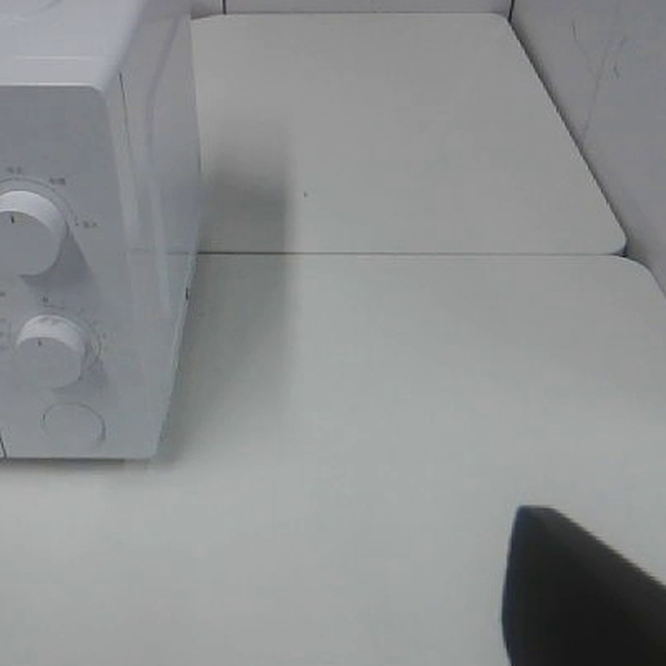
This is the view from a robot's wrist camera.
Is the gripper's aim off the round button at (24, 226) by no more than 0.04 meters? No
Ignoring left-right and up-down, how far ahead of the fingers along the gripper's pointing direction is the round button at (24, 226)? A rough figure will do. Roughly 0.28 meters
